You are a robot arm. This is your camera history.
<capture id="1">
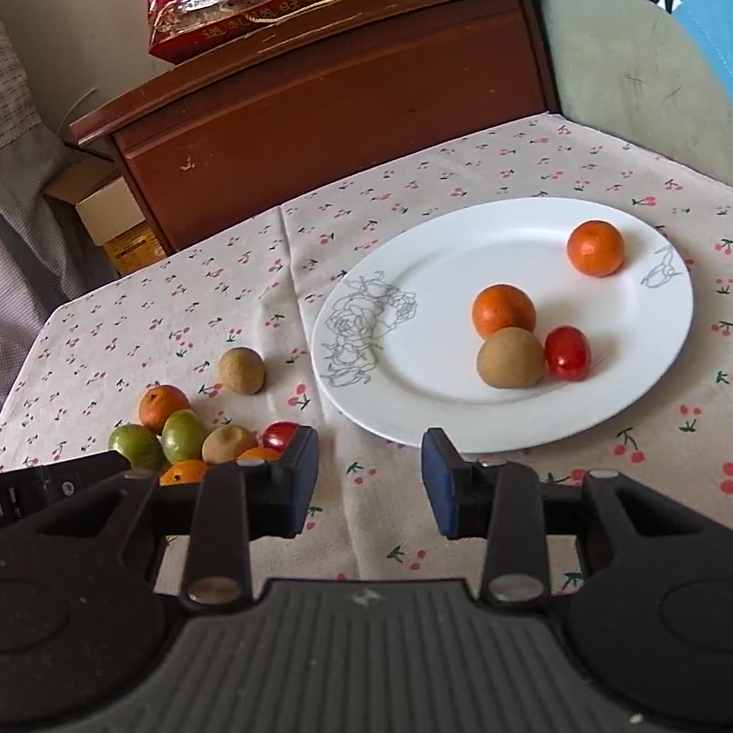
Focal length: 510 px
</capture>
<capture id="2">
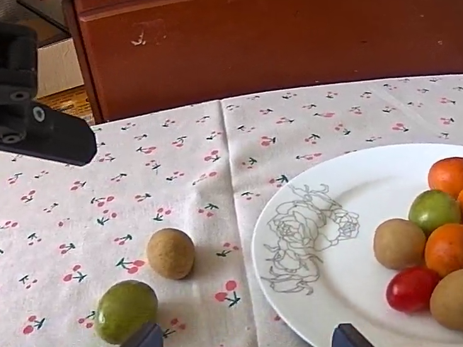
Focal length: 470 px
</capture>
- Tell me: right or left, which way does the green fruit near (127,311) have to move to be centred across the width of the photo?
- Right.
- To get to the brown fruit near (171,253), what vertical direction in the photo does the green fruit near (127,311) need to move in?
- Up.
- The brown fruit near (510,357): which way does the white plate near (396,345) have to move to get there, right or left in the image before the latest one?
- Right.
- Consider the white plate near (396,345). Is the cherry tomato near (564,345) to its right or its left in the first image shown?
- Right.
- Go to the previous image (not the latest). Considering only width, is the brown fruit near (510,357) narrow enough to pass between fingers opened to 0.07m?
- Yep.
